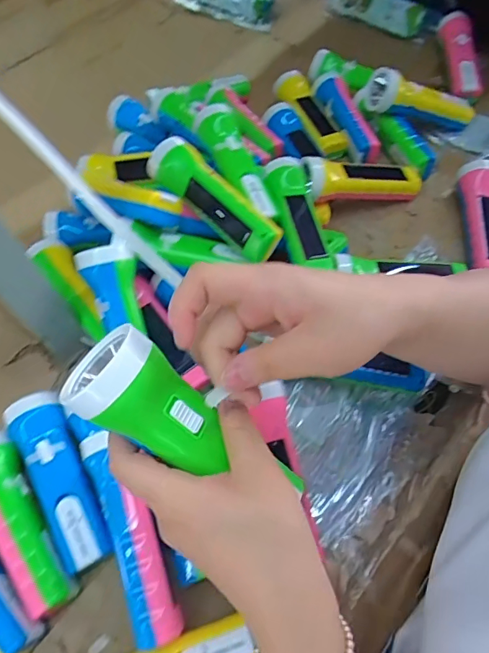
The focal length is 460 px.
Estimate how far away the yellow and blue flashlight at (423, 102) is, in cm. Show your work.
Edges: (361, 89), (475, 113)
Real span ≈ 17.0 cm
Span in the image = √((475 − 361)² + (113 − 89)²) = 116 px
Depth = focal length × real span ÷ span in the image = 460 × 17.0 ÷ 116 = 67.4 cm
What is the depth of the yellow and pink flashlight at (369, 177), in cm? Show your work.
Edges: (309, 179), (422, 180)
Real span ≈ 14.3 cm
Span in the image = √((422 − 309)² + (180 − 179)²) = 113 px
Depth = focal length × real span ÷ span in the image = 460 × 14.3 ÷ 113 = 58.2 cm
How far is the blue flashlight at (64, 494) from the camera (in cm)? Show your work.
Edges: (24, 397), (95, 564)
Real span ≈ 17.0 cm
Span in the image = √((95 − 24)² + (564 − 397)²) = 181 px
Depth = focal length × real span ÷ span in the image = 460 × 17.0 ÷ 181 = 43.2 cm
